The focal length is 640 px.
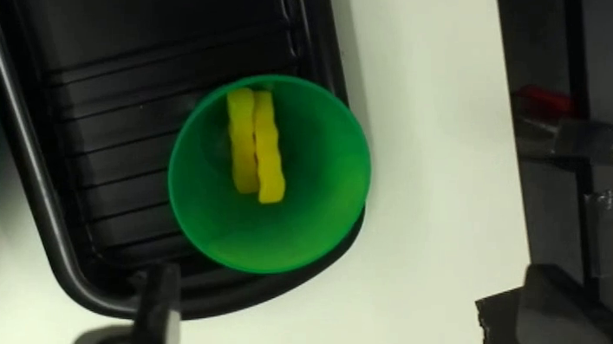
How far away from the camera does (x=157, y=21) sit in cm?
29.9

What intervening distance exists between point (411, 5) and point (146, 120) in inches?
5.58

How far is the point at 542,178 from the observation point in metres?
0.365

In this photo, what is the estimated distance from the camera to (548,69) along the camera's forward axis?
0.356 metres

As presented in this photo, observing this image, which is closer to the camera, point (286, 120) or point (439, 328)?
point (286, 120)

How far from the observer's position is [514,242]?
365 mm

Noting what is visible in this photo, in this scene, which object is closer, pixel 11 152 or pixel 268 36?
pixel 11 152

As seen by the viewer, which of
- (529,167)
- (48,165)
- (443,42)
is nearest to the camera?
(48,165)

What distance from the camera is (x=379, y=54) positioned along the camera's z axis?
32.7cm

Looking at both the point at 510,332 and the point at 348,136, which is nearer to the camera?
the point at 348,136

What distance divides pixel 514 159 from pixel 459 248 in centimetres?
5.6

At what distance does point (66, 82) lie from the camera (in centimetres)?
29.8

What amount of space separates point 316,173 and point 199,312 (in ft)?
0.301

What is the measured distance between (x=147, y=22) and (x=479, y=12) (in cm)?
16.3

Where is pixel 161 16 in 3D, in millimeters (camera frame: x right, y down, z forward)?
(-69, -74, 299)

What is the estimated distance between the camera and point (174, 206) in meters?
0.238

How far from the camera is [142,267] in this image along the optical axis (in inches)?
12.74

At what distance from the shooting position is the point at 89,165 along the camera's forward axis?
30.9 cm

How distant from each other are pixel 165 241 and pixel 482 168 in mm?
172

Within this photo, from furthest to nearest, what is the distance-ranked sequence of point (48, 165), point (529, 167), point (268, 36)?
point (529, 167) → point (268, 36) → point (48, 165)

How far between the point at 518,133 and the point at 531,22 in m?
0.058

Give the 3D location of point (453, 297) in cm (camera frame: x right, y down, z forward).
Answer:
(8.1, 7.1, 36.7)

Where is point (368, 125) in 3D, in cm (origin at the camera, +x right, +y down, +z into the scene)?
(3.1, -2.4, 33.5)
